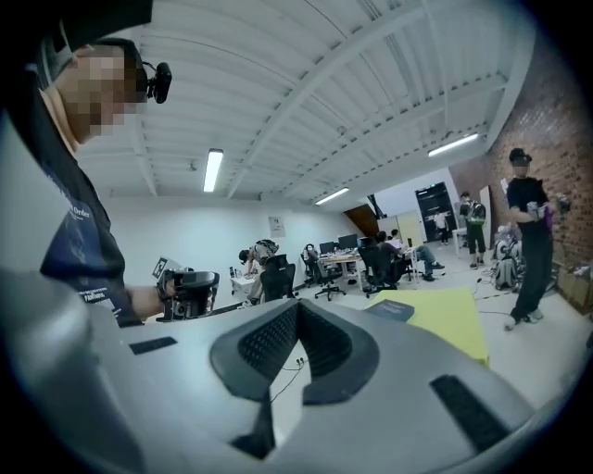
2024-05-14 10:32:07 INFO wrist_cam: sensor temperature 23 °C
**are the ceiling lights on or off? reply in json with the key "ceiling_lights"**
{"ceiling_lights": "on"}

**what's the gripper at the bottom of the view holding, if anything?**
nothing, it's empty

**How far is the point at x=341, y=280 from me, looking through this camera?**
I'd estimate 3.89 m.

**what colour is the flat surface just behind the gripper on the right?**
it's a bright yellow-green.

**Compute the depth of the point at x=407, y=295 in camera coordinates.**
Maybe 0.74 m.

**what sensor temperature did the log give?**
23 °c

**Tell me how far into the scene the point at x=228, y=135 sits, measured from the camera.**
It's about 1.72 m away.

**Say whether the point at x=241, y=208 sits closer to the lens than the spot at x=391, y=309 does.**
No

